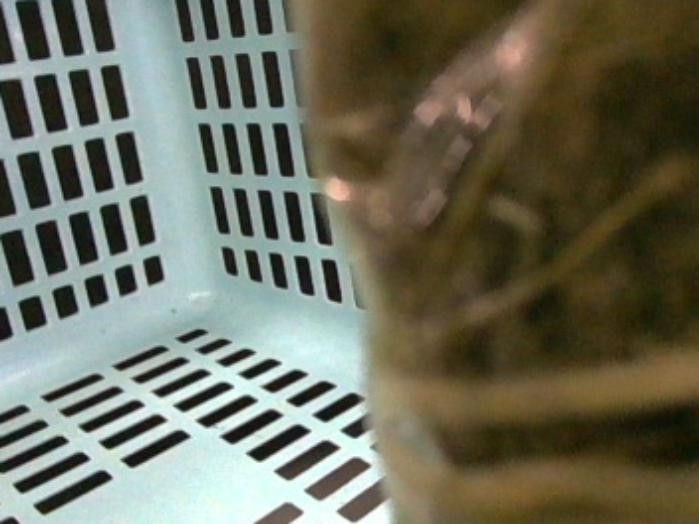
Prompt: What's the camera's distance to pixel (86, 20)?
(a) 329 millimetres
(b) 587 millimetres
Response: (a)

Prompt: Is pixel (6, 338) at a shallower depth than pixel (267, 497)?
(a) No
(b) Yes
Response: (a)

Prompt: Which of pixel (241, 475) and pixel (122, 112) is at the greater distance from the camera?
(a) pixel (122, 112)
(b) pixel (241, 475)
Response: (a)

